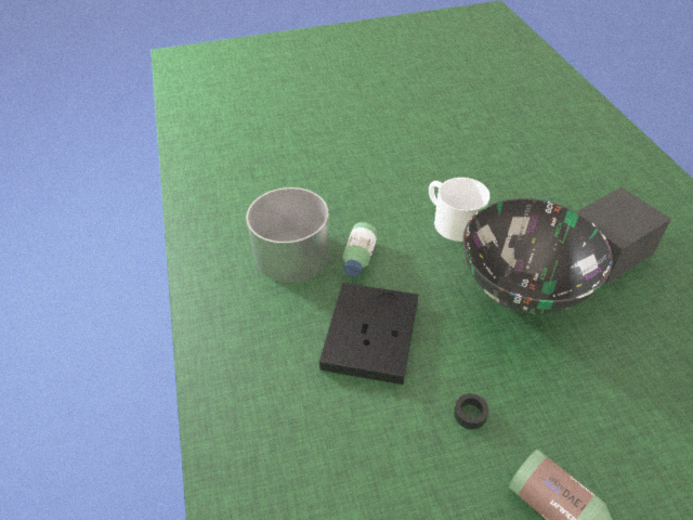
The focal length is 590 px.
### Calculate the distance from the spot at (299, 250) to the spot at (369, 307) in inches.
~5.9 inches

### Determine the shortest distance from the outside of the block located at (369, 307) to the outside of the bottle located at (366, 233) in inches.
~1.1 inches

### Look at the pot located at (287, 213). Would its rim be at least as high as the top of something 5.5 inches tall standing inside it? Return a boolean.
False

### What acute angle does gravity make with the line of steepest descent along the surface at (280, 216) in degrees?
~1°

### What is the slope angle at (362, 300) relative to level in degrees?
~0°

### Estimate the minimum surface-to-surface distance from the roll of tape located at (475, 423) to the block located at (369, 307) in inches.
~3.3 inches

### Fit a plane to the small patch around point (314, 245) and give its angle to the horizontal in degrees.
~89°

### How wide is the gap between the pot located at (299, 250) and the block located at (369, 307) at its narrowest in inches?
~2.4 inches

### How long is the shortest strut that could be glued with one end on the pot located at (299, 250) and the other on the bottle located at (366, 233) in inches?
~1.1 inches

